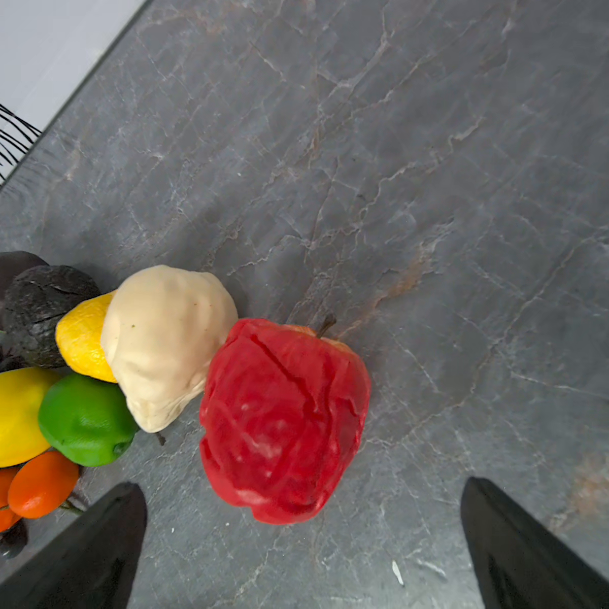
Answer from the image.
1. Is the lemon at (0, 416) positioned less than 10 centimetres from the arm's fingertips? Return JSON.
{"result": false}
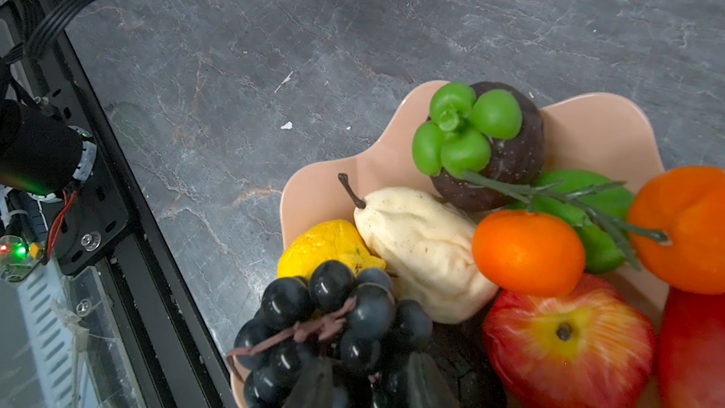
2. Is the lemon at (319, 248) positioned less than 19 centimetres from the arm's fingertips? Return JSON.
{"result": true}
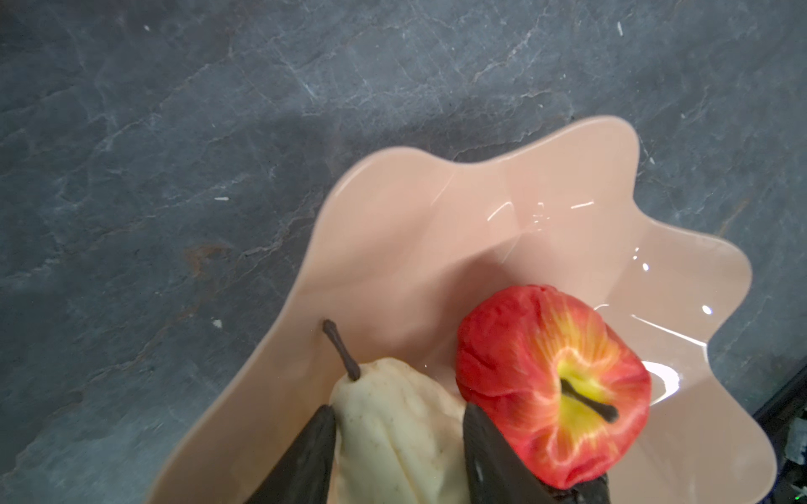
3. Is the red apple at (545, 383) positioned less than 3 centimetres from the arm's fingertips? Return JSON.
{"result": false}
